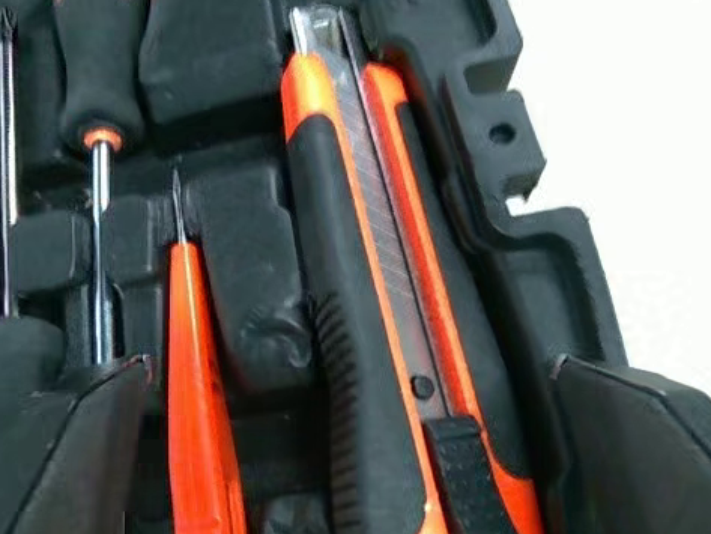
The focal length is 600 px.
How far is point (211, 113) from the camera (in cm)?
14.3
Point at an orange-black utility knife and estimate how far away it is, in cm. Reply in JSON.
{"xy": [382, 388], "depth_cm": 10.5}
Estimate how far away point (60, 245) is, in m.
0.130
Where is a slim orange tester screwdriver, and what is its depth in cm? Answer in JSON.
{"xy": [200, 494], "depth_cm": 11.0}
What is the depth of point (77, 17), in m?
0.150
